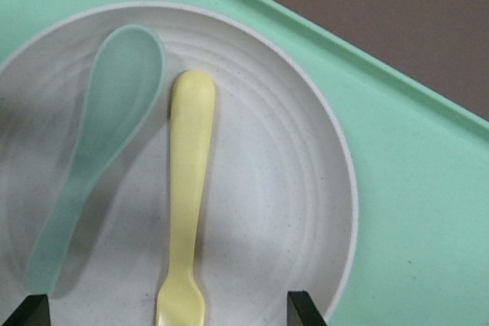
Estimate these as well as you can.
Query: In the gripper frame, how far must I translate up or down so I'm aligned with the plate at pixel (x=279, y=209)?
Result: 2.8 centimeters up relative to the gripper axis.
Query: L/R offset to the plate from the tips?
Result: For the plate: 5.4 centimeters right.
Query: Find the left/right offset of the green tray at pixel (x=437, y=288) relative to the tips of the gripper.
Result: Best guess: 13.4 centimeters right.
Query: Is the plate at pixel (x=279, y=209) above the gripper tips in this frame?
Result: Yes.
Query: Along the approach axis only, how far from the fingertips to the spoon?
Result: Looks like 4.7 centimeters.
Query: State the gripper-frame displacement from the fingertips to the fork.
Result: 0.3 centimeters right, 2.1 centimeters down and 4.2 centimeters forward to reach the fork.
